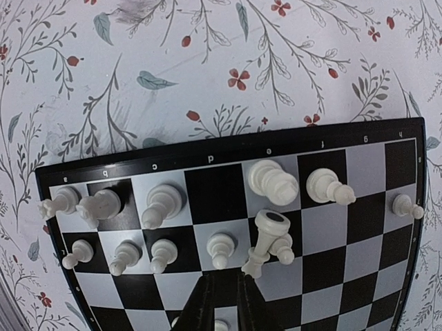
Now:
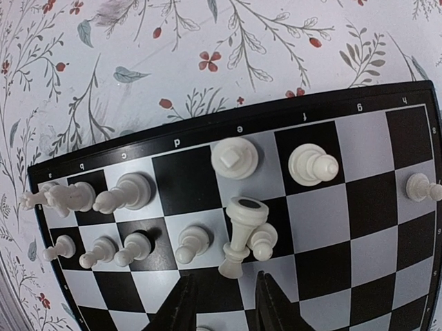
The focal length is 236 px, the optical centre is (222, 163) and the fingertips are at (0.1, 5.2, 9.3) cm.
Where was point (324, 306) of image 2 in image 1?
[321, 298]
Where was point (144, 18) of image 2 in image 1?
[172, 22]
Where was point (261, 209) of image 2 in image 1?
[284, 222]
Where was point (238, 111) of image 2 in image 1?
[269, 135]
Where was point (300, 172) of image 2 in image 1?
[317, 193]
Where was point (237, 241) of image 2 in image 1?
[261, 247]
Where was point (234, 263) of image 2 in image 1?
[256, 265]
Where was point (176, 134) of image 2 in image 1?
[210, 150]
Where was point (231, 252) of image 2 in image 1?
[255, 256]
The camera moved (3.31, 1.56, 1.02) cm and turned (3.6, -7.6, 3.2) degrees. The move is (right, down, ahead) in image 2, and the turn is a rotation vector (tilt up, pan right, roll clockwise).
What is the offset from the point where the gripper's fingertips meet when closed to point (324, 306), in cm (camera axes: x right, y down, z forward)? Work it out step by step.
Match in image 1: (321, 298)
Lens distortion: too large to triangulate
Estimated depth ≈ 11.1 cm
Right of the camera ≈ 5.9 cm
Down from the camera ≈ 8.3 cm
Offset = (right, down, depth) - fingertips = (5.9, 8.3, 11.1) - (0.1, 5.2, 9.3) = (5.8, 3.1, 1.8) cm
Between the fingers? no
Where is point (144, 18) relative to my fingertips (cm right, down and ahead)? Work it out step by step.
Match in image 1: (172, 22)
Lens distortion: too large to triangulate
Estimated depth ≈ 13.2 cm
Right of the camera ≈ -5.2 cm
Down from the camera ≈ -9.8 cm
Offset = (right, down, depth) - fingertips = (-5.2, -9.8, 13.2) - (0.1, 5.2, 9.3) = (-5.3, -15.0, 3.9) cm
Between the fingers? no
